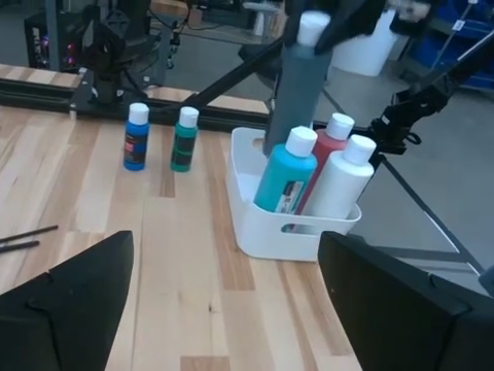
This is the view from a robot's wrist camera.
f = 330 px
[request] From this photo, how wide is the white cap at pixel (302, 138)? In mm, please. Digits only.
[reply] 27
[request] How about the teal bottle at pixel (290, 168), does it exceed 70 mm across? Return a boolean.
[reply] false
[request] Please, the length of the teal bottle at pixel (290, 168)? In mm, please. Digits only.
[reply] 98
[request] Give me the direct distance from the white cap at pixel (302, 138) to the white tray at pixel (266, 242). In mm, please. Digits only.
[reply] 133
